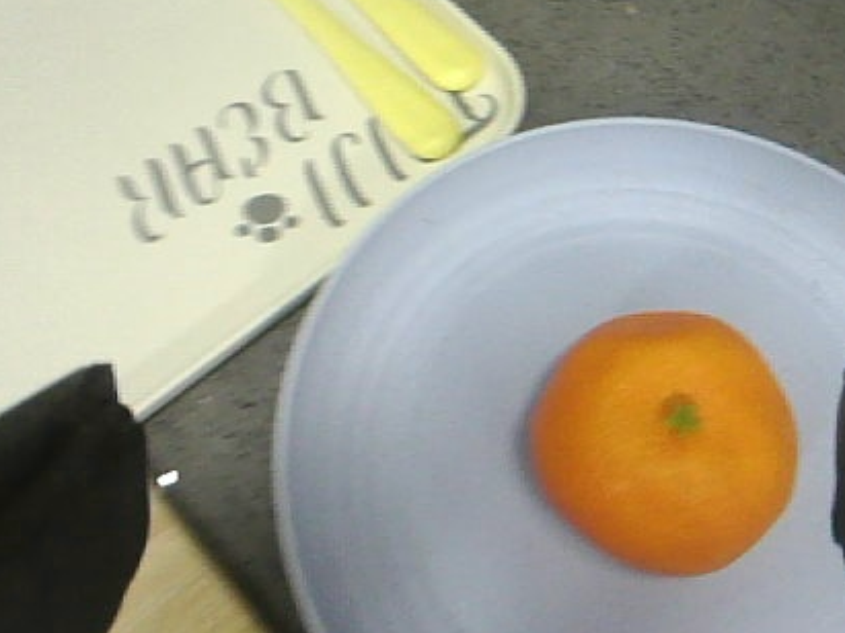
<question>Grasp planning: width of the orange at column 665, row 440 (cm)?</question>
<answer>About 6.9 cm.</answer>
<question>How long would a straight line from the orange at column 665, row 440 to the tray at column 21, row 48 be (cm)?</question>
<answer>About 28.9 cm.</answer>
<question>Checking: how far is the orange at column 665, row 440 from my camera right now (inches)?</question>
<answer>About 10.1 in.</answer>
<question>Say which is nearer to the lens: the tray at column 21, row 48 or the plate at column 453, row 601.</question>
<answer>The plate.</answer>
